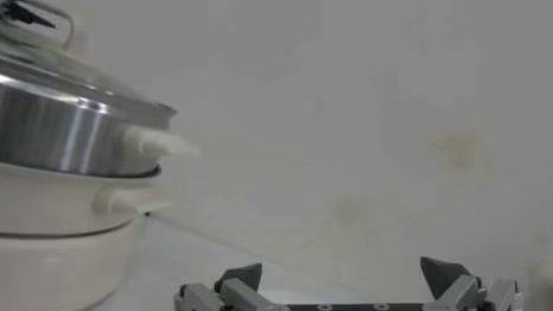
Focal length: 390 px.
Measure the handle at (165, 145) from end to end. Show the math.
Real size ≈ 8.0 cm
Opposite edges: (123, 138), (198, 152)
Size in pixels = √((198 − 123)² + (152 − 138)²) = 76 px
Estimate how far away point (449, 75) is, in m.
0.725
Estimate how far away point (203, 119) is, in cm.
74.0
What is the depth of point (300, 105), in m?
0.734
